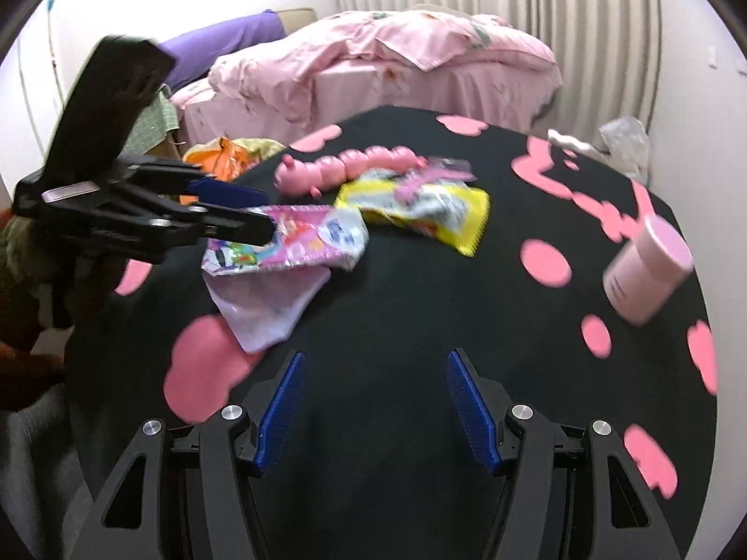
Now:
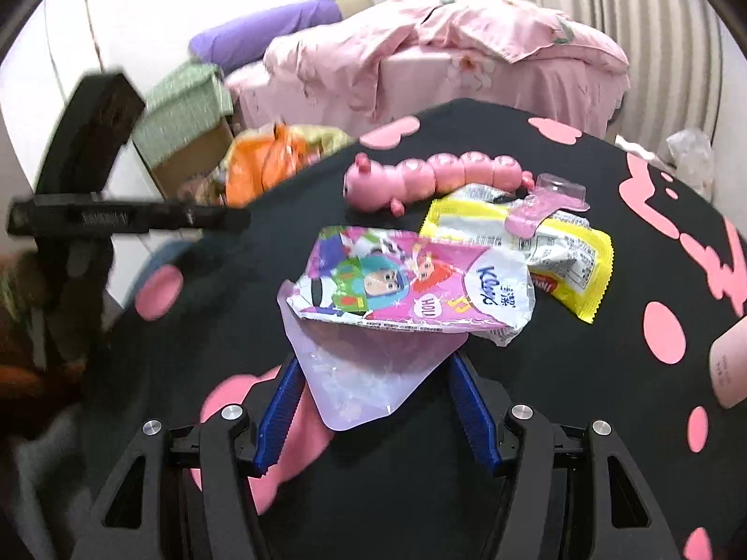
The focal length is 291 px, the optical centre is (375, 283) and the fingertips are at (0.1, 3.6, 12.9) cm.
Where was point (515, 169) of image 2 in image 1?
[410, 155]
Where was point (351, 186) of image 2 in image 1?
[281, 179]
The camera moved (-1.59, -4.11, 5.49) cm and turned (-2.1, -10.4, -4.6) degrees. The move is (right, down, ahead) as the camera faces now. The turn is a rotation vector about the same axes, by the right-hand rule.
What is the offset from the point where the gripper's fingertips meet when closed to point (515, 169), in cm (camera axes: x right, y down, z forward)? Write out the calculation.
In image 1: (410, 155)
Lens distortion: too large to triangulate
Depth: about 18.6 cm
Right of the camera: about 10.4 cm
Down from the camera: about -8.4 cm
From the fingertips = (right, down, depth) - fingertips = (10.4, -8.4, 18.6) - (0.1, 3.6, 12.9) = (10.3, -12.0, 5.7) cm
Between the fingers? no
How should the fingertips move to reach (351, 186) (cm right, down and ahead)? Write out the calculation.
In image 1: (281, 179)
Lens distortion: too large to triangulate
Depth: about 18.7 cm
Right of the camera: about -1.6 cm
Down from the camera: about -6.5 cm
From the fingertips = (right, down, depth) - fingertips = (-1.6, -6.5, 18.7) - (0.1, 3.6, 12.9) = (-1.7, -10.1, 5.8) cm
Between the fingers? no
